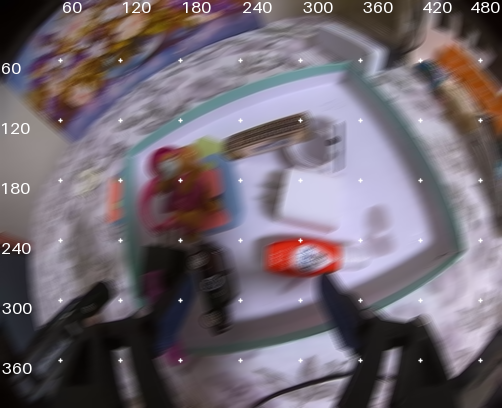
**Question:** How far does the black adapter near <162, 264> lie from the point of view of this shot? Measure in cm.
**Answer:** 14.7 cm.

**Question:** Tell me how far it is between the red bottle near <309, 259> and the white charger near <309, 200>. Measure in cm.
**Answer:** 4.1 cm.

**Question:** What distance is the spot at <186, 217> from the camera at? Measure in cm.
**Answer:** 13.5 cm.

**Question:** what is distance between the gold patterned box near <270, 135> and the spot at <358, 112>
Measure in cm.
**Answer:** 11.0 cm.

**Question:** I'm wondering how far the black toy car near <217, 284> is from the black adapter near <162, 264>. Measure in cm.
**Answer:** 5.5 cm.

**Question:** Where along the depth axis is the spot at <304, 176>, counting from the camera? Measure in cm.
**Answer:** 13.3 cm.

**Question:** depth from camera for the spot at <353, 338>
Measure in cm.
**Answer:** 6.0 cm.

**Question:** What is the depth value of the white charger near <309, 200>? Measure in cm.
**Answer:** 12.9 cm.

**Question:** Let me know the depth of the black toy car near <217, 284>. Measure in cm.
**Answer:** 13.0 cm.

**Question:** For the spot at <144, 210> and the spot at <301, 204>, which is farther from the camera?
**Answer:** The spot at <144, 210>.

